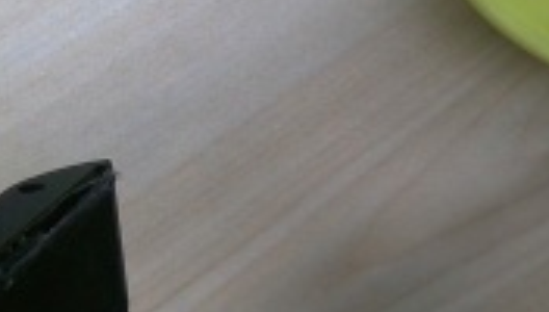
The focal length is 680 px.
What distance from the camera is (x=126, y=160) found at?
14.7 centimetres

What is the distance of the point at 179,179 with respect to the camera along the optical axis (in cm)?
14.5

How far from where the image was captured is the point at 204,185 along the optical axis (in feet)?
0.47

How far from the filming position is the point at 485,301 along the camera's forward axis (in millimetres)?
134

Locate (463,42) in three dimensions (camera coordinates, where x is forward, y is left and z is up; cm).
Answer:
(13.7, -3.9, 2.4)

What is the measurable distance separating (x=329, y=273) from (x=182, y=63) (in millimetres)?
53

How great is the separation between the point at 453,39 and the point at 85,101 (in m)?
0.08

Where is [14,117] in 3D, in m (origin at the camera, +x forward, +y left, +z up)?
(0.152, 0.053, 0.008)

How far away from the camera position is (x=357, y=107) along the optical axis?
0.14 m

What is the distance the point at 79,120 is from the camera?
0.15m

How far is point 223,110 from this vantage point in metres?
0.14

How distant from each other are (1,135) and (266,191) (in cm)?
5.7

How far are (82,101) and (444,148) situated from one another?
0.249 ft

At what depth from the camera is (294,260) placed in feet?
0.46

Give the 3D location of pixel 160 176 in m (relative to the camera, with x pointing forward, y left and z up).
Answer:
(0.146, 0.023, -0.004)

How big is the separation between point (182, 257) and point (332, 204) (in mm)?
33

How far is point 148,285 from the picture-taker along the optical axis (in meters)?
0.14

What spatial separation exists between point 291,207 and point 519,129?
50 mm
